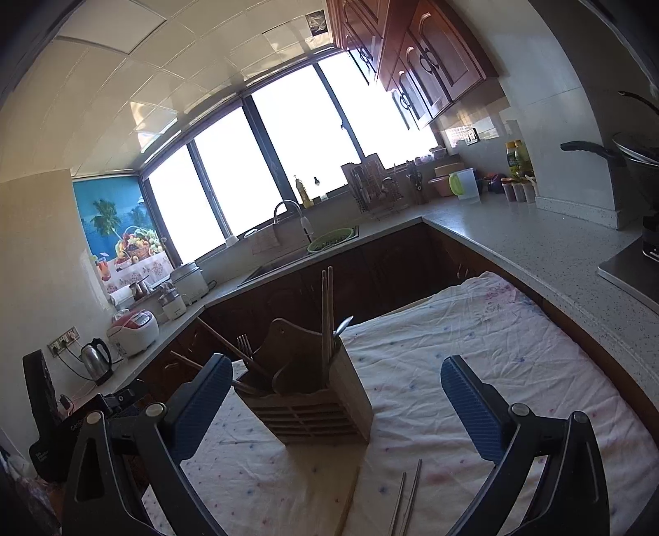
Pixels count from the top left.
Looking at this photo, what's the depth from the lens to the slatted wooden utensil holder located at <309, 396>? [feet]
0.9 ft
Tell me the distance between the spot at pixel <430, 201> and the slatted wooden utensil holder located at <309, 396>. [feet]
5.1 ft
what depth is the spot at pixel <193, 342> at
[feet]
4.3 ft
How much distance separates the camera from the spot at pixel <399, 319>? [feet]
1.7 ft
